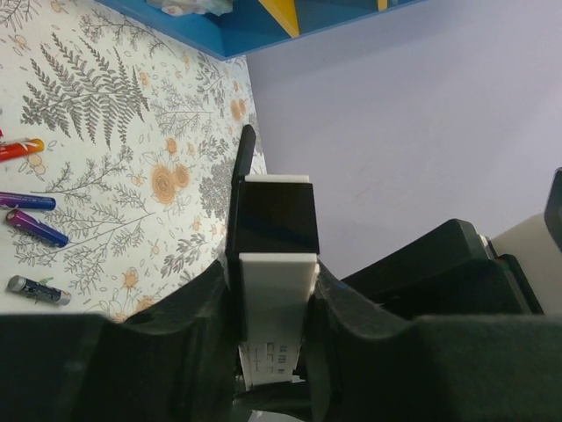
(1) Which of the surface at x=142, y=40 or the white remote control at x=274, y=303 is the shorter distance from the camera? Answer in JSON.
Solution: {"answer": "white remote control at x=274, y=303"}
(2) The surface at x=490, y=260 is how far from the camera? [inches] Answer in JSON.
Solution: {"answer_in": 5.5}
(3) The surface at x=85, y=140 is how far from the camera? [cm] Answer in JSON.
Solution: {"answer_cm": 30.0}
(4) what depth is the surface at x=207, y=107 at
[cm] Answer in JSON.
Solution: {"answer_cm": 52.7}
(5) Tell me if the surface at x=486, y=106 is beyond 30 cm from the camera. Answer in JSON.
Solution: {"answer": true}
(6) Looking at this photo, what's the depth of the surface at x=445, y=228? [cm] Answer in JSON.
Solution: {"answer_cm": 15.0}
